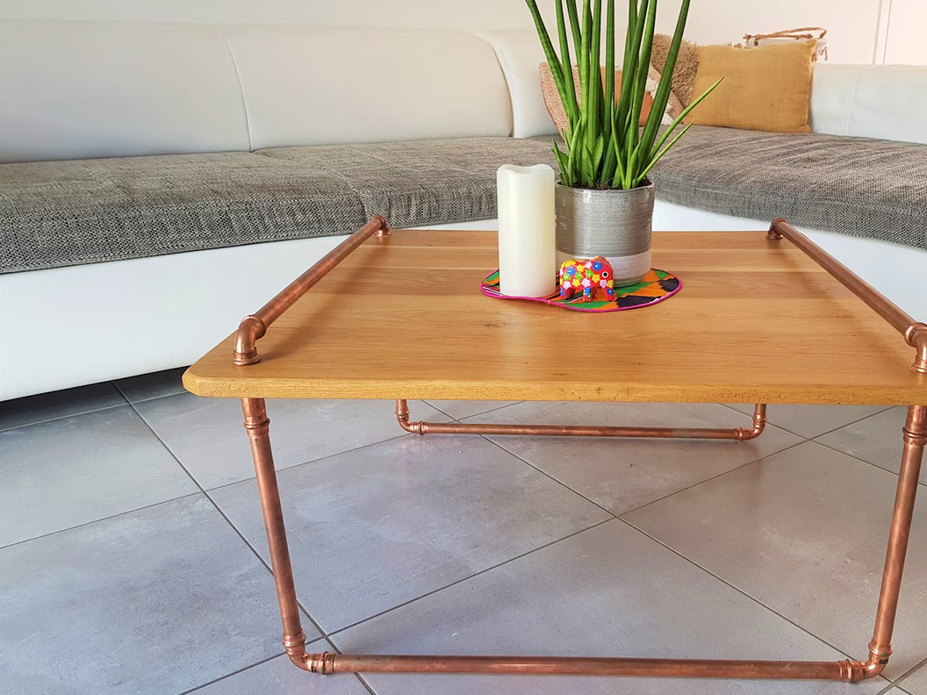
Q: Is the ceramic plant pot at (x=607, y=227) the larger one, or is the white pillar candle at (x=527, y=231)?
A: The white pillar candle, by longest dimension.
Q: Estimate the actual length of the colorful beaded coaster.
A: Estimated 0.28 meters.
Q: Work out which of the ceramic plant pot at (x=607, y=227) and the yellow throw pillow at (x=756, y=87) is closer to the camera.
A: Closer: the ceramic plant pot
